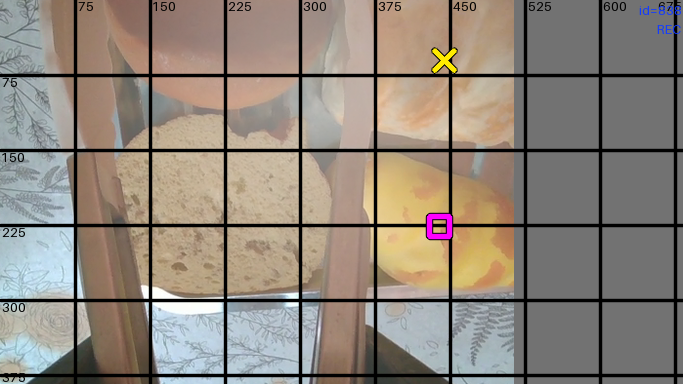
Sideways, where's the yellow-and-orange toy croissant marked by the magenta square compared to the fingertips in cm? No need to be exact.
10 centimetres to the right
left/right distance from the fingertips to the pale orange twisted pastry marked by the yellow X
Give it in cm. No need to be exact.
8 centimetres to the right
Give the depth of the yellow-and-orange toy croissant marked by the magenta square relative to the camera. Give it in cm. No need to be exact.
approx. 17 centimetres
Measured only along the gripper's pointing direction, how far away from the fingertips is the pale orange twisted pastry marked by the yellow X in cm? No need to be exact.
approx. 8 centimetres
